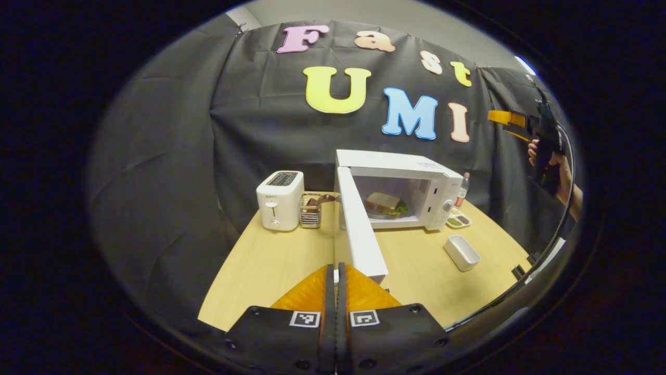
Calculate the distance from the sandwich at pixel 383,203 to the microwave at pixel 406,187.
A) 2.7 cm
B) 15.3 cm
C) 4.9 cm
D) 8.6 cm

B) 15.3 cm

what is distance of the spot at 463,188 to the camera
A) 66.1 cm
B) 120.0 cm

A) 66.1 cm

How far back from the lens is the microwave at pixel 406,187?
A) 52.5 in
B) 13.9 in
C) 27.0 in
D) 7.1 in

C) 27.0 in

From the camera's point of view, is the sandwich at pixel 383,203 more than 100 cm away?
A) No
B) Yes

A) No

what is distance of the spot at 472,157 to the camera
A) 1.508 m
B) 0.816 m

B) 0.816 m

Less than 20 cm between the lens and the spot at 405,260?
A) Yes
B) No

B) No

